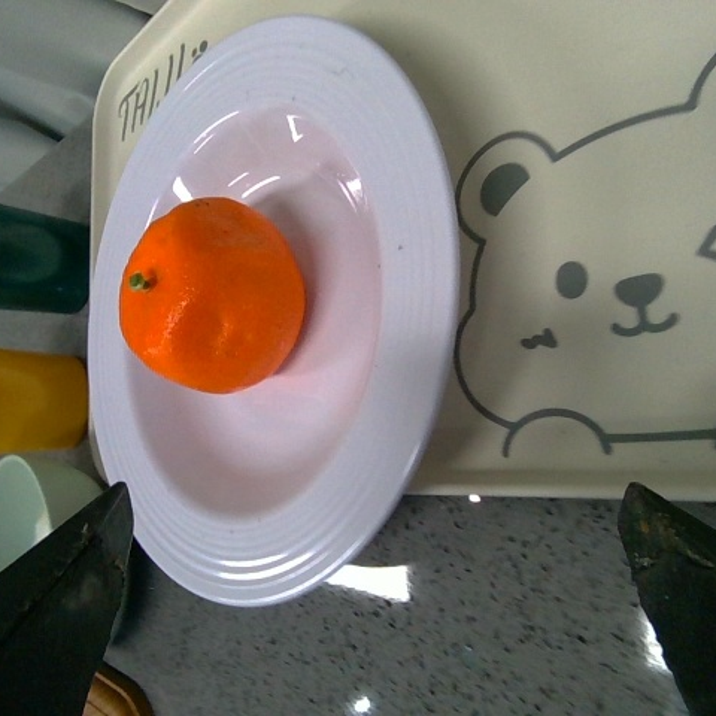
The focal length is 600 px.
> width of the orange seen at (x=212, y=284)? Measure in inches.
3 in
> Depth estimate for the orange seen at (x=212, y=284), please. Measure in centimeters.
20 cm
